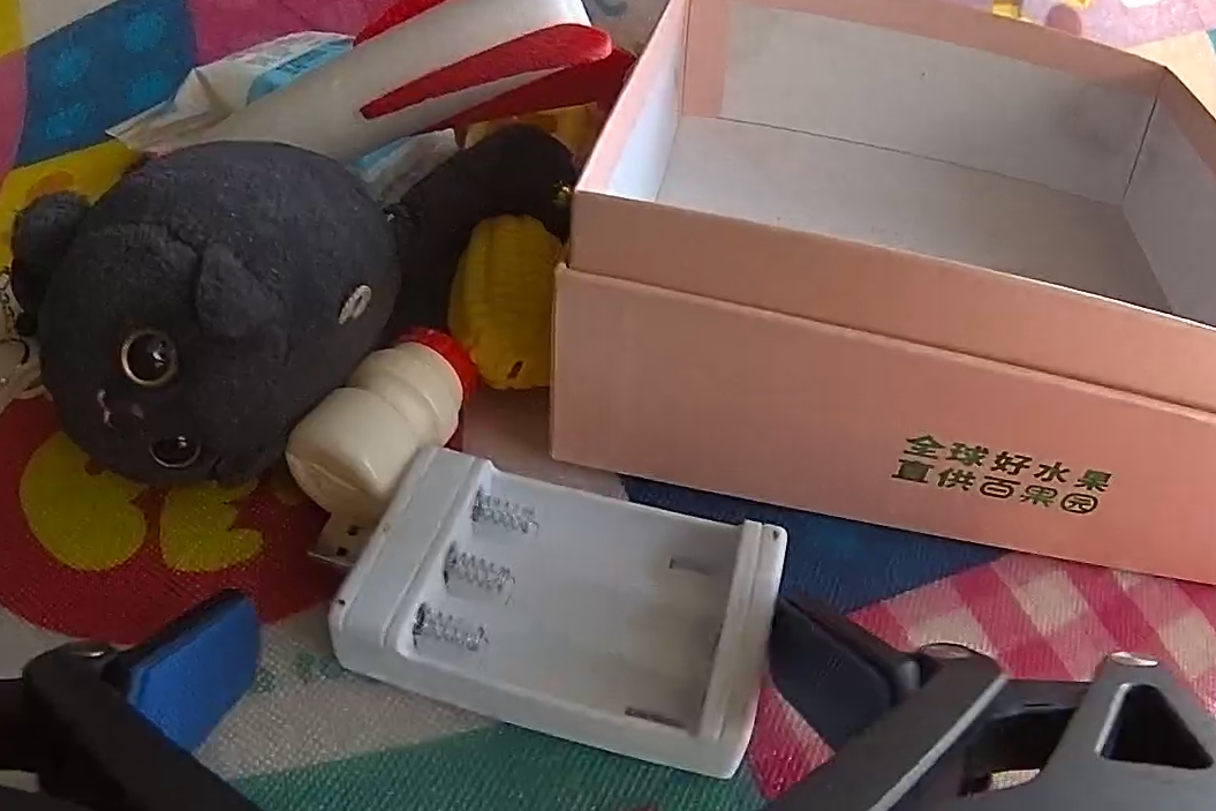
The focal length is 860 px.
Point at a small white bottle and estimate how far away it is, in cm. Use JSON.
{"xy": [376, 421], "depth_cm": 17.2}
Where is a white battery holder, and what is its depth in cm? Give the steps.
Position in the image: (566, 617)
Endpoints: (355, 561), (767, 658)
Size in the image = sqrt((767 - 355)**2 + (658 - 561)**2) = 423 px
Real size ~ 7.4 cm
Depth = focal length * real size / size in the image = 860 * 7.4 / 423 = 15.0 cm
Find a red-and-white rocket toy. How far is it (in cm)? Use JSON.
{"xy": [451, 58], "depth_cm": 20.3}
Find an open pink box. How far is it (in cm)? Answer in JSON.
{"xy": [975, 415], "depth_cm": 14.6}
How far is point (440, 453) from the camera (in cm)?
17.2
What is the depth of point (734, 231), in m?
0.140
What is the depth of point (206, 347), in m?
0.150
